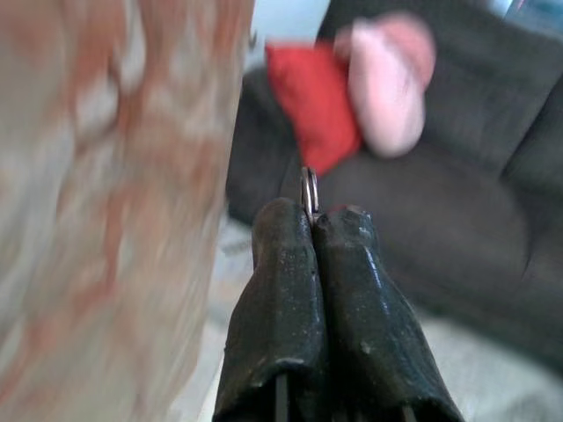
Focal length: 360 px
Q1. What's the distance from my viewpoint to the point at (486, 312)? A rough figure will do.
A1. 97 centimeters

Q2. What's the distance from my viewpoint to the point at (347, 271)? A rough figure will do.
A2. 7 centimeters

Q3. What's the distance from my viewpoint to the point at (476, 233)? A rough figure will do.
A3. 87 centimeters

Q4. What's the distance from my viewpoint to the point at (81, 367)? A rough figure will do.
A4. 24 centimeters

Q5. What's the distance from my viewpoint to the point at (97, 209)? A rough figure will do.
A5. 20 centimeters

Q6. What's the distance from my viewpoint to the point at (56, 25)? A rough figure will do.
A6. 14 centimeters

